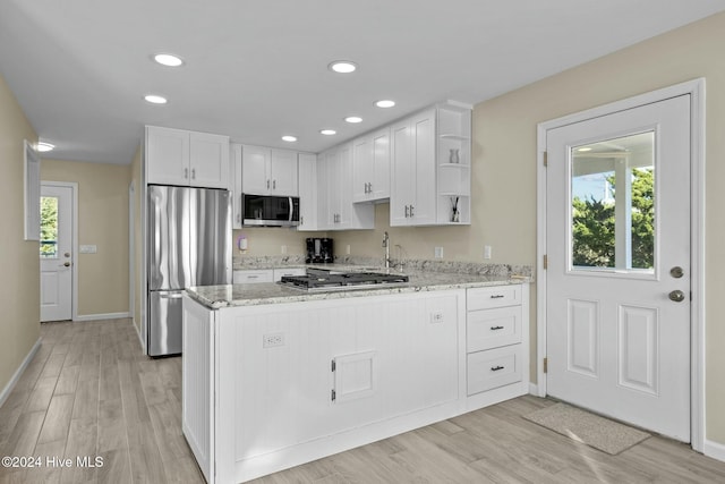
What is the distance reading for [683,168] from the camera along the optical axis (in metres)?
2.39

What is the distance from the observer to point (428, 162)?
3.71 m

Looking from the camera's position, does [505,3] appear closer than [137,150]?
Yes

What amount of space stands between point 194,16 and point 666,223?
9.46ft

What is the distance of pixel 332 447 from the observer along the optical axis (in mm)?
2348

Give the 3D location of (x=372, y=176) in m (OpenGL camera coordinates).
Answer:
(0.10, 0.70, -4.55)

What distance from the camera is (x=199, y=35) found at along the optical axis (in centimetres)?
247

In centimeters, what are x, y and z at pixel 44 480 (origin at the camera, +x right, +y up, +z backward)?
(-158, -118, -211)

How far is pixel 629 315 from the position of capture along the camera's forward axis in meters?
2.65

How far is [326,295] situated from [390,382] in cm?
71

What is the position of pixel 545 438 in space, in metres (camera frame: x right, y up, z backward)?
(1.09, -1.17, -2.54)

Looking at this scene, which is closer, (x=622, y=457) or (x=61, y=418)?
(x=622, y=457)

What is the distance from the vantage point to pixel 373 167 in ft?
14.8

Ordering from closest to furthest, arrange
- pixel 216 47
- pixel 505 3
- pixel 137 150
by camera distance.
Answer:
pixel 505 3, pixel 216 47, pixel 137 150

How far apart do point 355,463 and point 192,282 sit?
2956 mm

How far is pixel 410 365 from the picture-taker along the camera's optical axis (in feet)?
8.71

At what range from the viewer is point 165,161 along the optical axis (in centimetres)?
440

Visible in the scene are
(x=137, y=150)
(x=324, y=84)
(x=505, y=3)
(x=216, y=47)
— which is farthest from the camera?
(x=137, y=150)

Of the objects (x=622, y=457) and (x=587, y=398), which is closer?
(x=622, y=457)

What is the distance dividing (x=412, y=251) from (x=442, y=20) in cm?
256

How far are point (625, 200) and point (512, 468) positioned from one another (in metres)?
1.77

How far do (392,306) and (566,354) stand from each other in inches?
55.4

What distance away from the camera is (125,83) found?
3193 mm
